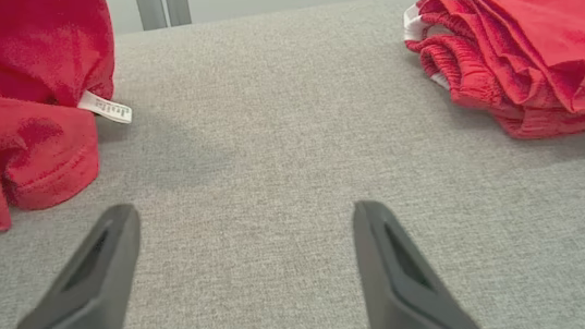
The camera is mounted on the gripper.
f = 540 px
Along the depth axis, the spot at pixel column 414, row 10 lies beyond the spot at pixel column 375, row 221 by 0.289 meters.
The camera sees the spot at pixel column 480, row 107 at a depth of 0.303 meters.
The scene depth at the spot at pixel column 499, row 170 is 0.283 meters.
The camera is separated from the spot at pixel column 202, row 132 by 0.320 meters.
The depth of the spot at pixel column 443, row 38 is 0.335 meters.
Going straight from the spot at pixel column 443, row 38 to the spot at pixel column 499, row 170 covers 0.095 meters.
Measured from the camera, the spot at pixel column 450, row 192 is 0.272 meters away.
